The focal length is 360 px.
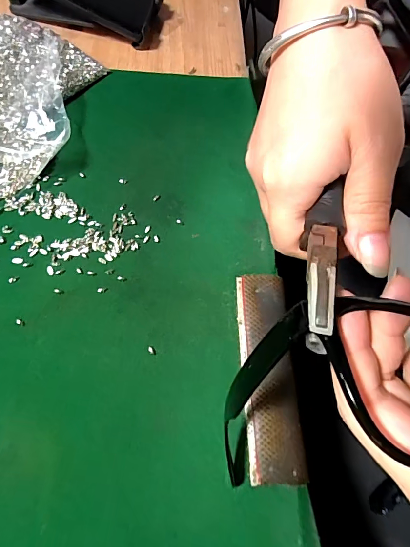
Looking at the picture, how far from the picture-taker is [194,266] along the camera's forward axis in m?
0.280

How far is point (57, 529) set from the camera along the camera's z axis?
0.234 meters

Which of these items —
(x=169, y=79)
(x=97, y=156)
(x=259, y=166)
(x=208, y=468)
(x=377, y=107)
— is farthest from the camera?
(x=169, y=79)

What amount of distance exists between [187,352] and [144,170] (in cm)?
14.5

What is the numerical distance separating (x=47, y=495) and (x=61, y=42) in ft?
1.111

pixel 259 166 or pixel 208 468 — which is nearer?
pixel 259 166

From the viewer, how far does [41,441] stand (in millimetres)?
242

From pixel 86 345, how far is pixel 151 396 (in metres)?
0.052

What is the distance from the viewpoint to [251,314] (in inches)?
10.74

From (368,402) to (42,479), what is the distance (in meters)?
0.188

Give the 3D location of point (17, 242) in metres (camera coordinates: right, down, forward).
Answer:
(-0.140, -0.026, 0.261)

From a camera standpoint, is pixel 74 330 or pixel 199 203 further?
pixel 199 203

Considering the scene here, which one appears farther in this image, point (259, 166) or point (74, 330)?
point (74, 330)

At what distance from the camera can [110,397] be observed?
0.823 ft

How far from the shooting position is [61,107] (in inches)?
10.84

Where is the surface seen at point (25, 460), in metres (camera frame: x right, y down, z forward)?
(-0.106, 0.100, 0.239)

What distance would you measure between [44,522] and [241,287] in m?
0.173

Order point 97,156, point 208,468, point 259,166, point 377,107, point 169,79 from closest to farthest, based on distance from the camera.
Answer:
1. point 377,107
2. point 259,166
3. point 208,468
4. point 97,156
5. point 169,79

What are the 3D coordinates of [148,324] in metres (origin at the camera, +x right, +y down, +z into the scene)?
(-0.041, 0.028, 0.265)

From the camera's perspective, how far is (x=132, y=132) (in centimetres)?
30.2

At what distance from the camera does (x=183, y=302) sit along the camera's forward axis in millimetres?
274

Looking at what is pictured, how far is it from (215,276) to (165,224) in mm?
54

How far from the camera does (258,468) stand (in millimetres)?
253
